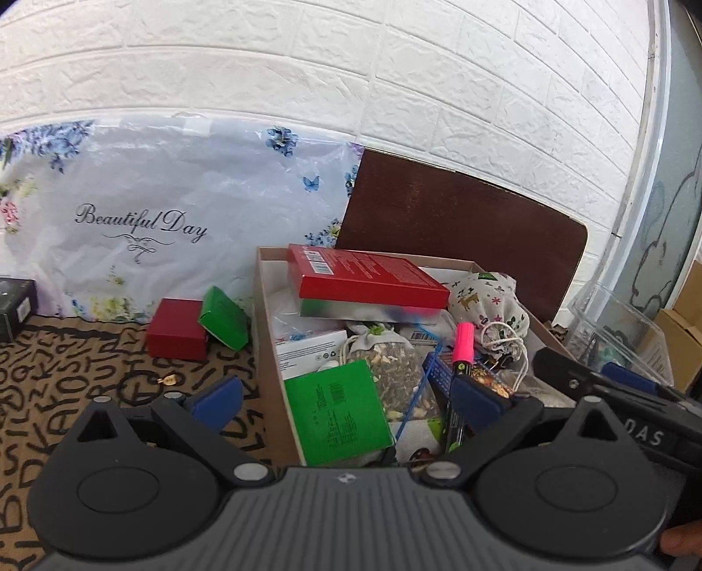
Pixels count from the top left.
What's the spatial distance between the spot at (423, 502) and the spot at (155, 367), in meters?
About 0.349 meters, straight-line.
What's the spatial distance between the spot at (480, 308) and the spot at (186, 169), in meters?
About 0.344 meters, straight-line.
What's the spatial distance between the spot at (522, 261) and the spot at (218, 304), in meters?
About 0.473 meters, straight-line.
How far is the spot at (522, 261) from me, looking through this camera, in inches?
The spot at (522, 261) sits about 19.4 inches away.
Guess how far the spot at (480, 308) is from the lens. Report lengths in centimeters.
It's 30.8 centimeters away.
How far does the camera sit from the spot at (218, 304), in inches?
It's roughly 14.1 inches from the lens.
